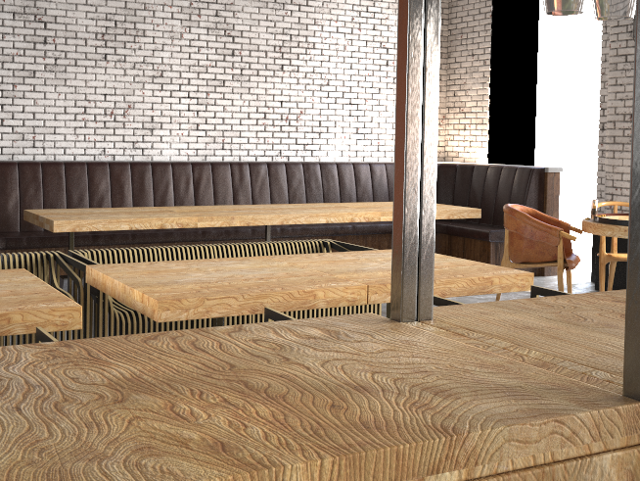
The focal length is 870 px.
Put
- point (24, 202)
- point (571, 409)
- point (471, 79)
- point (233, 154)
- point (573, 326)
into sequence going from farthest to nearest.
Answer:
point (471, 79) → point (233, 154) → point (24, 202) → point (573, 326) → point (571, 409)

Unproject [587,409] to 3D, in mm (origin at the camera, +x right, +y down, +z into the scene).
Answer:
(372, 234, 1271)

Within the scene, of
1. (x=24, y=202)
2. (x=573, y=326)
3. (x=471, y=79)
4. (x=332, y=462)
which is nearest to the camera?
(x=332, y=462)

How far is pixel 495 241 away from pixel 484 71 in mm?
2398

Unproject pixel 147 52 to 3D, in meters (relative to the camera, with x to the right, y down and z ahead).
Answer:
(-1.79, -1.95, 8.81)

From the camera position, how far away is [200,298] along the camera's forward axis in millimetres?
3516

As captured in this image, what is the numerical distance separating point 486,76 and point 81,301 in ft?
23.1

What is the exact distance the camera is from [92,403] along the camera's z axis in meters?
1.20

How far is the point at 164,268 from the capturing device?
4227 mm

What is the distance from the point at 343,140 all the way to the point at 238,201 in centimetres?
185

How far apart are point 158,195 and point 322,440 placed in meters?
7.62

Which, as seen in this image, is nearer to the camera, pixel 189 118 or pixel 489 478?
pixel 489 478

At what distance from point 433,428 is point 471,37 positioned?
9865 mm

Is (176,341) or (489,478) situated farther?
(176,341)

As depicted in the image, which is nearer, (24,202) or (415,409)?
(415,409)

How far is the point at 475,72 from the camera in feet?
34.4

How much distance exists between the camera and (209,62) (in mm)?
9204

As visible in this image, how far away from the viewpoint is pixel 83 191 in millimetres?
8119

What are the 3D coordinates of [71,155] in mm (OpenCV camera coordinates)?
(-2498, -852, 8547)

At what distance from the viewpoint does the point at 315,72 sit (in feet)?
32.5

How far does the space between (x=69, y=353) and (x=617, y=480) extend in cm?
87

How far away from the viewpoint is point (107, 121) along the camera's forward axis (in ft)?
28.5

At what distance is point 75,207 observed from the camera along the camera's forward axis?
807cm
